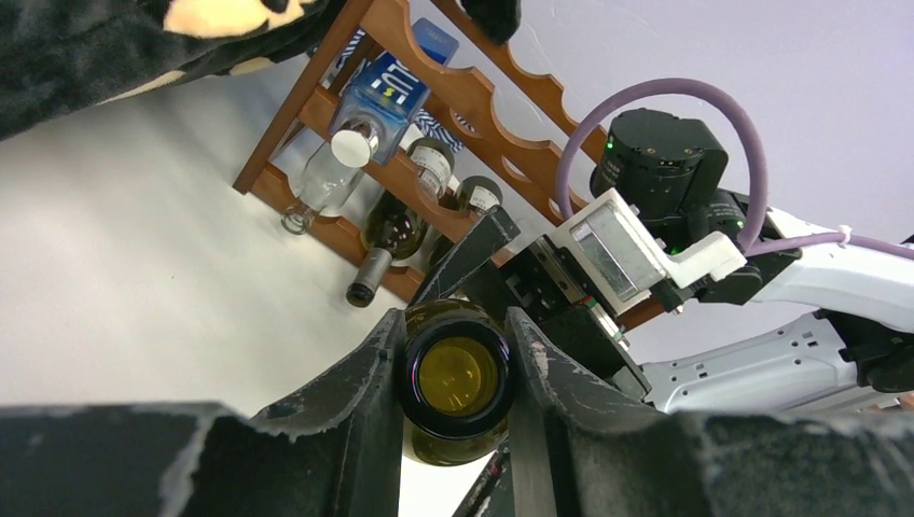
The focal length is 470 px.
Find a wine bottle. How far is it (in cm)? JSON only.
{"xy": [324, 183], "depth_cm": 51.0}
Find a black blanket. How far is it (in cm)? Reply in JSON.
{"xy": [89, 51], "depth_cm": 28.5}
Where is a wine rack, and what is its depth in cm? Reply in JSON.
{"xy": [461, 88], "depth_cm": 39.8}
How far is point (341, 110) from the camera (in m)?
0.392
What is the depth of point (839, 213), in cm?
67.6
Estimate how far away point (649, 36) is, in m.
0.713
